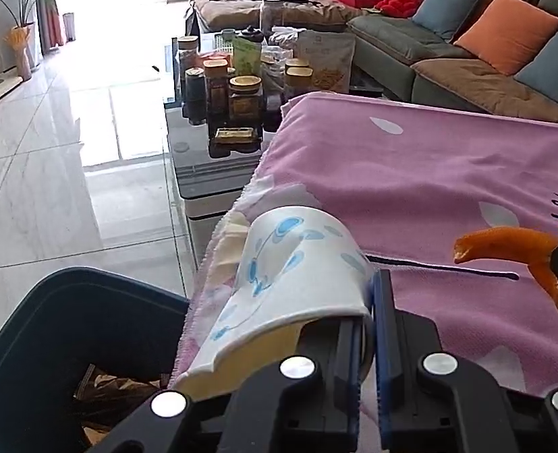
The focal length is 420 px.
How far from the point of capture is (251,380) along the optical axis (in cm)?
8.0

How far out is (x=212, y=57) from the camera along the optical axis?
4.233 feet

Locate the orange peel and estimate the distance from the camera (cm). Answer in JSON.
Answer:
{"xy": [515, 249], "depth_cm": 17.2}

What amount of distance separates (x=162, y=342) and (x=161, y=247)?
105.8cm

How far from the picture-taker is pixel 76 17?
342.2 centimetres

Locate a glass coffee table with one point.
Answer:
(208,173)

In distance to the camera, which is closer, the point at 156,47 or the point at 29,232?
the point at 29,232

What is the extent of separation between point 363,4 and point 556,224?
8.306ft

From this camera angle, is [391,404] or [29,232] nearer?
[391,404]

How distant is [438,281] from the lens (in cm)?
24.9

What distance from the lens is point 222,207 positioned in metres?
0.881

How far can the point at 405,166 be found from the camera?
0.347m

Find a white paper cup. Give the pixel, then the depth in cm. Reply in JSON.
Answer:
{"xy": [285, 274], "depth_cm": 12.7}

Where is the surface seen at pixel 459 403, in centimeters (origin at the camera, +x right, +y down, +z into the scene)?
(3.1, 3.3, 6.6)

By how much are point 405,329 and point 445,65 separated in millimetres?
1780

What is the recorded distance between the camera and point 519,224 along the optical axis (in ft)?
0.944

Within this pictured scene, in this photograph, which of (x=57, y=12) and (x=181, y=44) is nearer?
(x=181, y=44)

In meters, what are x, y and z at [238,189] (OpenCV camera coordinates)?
(-0.087, -0.076, 0.880)

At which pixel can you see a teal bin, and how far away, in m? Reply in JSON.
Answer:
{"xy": [44, 363], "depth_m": 0.294}

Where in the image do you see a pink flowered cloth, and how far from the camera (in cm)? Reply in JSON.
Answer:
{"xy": [480, 200], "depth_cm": 30.1}

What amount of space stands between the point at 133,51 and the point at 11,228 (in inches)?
80.92

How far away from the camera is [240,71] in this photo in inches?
47.12
